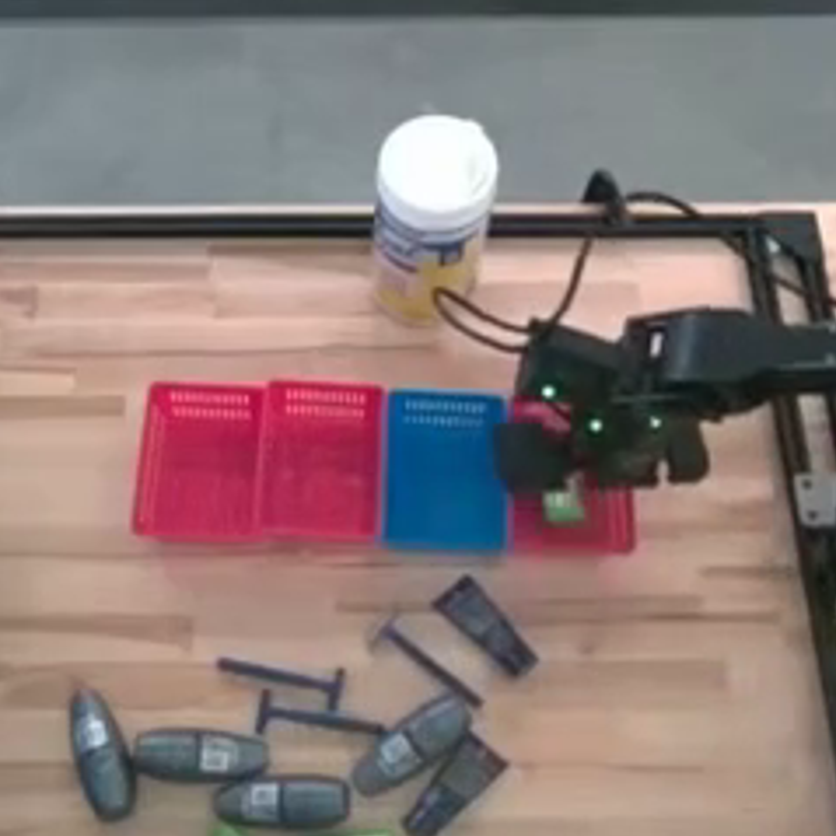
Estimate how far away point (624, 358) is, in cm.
82.7
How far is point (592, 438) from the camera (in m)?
0.904
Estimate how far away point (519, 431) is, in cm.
92.3
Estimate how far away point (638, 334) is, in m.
0.829
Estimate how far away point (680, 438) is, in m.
0.952
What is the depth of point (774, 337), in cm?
75.6
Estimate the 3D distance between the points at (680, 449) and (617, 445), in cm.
9.6
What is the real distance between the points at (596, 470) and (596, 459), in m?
0.009
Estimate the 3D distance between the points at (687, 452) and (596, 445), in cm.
9.9
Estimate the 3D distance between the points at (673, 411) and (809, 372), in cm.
9.3
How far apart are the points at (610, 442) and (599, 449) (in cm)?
2.0
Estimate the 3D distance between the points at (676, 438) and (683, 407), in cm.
18.3
